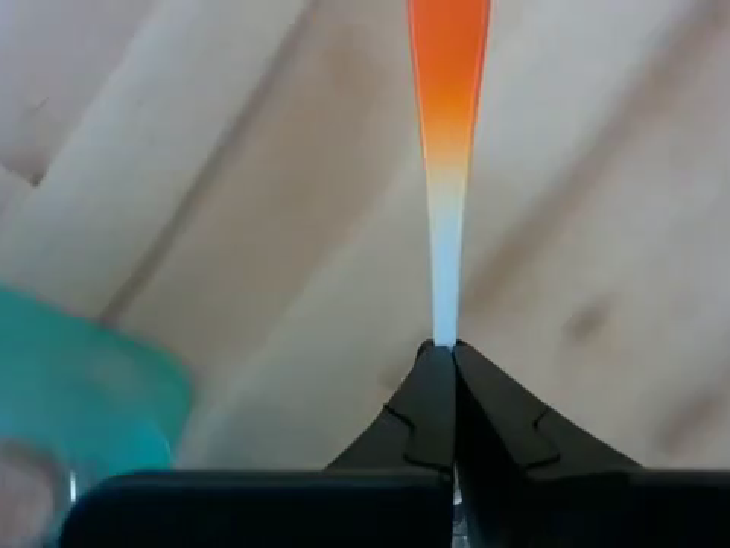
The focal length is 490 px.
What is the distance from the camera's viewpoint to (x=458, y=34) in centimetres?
8.7

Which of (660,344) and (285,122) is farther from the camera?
(660,344)

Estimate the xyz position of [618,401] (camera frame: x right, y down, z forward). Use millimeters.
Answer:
(101, 51, 188)

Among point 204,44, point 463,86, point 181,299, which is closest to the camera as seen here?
point 463,86

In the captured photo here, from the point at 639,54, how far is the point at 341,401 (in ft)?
0.520

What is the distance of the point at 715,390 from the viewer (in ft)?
0.617

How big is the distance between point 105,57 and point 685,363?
23.0 centimetres

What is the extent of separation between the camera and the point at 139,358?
0.177m

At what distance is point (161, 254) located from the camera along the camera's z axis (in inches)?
6.67

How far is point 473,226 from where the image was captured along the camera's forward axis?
6.65 inches

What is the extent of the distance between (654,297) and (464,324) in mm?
74

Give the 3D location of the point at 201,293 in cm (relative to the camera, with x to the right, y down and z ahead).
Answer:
(-5.6, 0.7, 17.3)

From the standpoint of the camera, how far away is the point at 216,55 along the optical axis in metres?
0.154

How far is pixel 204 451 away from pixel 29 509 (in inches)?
2.69

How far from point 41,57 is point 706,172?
21.9 cm

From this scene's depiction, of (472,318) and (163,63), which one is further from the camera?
(472,318)

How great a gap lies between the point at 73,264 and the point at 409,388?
13.8cm

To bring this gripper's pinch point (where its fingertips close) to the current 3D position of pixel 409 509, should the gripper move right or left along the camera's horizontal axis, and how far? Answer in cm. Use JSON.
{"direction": "left", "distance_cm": 1.6}

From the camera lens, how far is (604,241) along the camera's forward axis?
0.171m

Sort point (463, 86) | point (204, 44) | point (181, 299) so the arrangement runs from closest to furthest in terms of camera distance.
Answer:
point (463, 86), point (204, 44), point (181, 299)

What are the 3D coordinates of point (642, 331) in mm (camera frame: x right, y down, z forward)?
(107, 22, 180)

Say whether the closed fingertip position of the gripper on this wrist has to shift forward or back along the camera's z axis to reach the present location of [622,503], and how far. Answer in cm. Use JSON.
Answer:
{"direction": "back", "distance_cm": 7.2}

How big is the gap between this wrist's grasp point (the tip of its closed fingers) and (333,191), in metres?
0.080

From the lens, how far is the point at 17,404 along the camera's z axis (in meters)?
0.168

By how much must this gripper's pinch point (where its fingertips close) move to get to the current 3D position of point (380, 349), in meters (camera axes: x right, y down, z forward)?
(-0.013, 0.007, 0.072)

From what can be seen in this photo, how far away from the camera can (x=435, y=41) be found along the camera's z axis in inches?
3.48

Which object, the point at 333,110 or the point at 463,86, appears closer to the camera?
the point at 463,86
